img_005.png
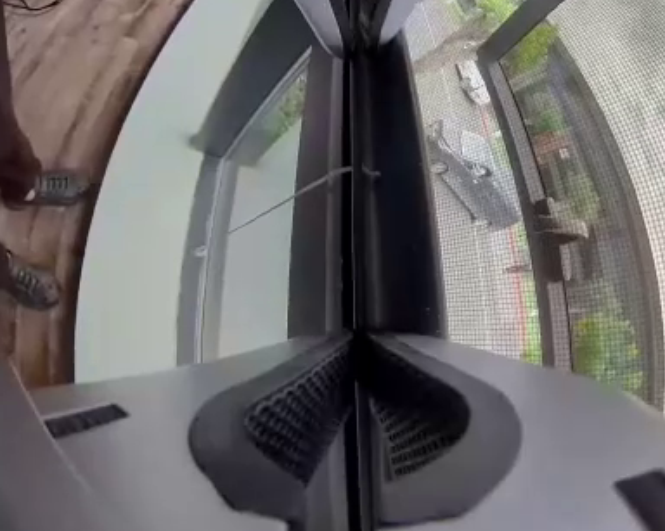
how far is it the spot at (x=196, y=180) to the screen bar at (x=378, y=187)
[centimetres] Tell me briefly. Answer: Somewhere around 90.5 centimetres.
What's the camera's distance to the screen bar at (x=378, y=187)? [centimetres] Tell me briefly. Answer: 12.3 centimetres from the camera.
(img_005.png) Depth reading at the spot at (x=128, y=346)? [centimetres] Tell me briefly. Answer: Depth: 72.9 centimetres.
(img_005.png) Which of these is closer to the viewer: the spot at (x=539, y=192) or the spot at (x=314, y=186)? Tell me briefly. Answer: Looks like the spot at (x=314, y=186).
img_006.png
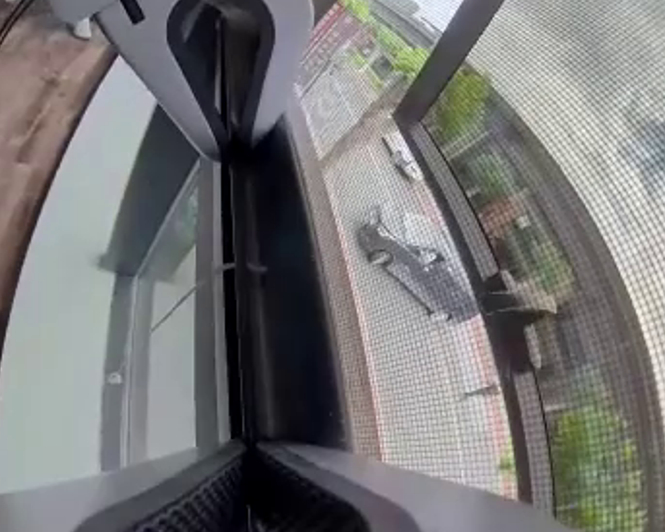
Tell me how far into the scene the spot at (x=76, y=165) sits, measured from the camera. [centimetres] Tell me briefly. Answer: Approximately 82.0 centimetres.
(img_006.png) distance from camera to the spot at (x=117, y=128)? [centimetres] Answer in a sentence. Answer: I'd estimate 102.2 centimetres.
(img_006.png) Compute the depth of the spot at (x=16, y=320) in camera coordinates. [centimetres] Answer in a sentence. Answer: It's about 50.5 centimetres away.
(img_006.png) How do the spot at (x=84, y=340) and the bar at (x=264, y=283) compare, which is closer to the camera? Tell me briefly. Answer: Closer: the bar at (x=264, y=283)
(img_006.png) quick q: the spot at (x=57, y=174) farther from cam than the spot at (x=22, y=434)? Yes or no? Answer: Yes
